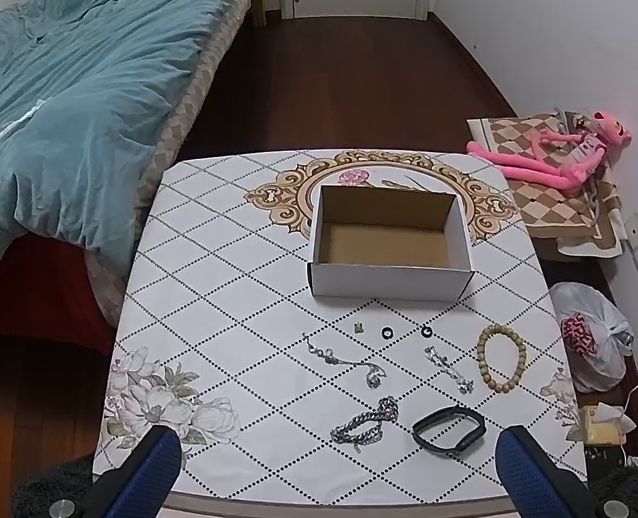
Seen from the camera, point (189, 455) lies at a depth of 349 mm.
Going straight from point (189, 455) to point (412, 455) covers 235 mm.
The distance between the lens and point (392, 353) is 412 mm.
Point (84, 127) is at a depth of 466 mm.
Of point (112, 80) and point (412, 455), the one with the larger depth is point (112, 80).
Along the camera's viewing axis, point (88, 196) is 451 mm out.
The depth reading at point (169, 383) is 397 mm.
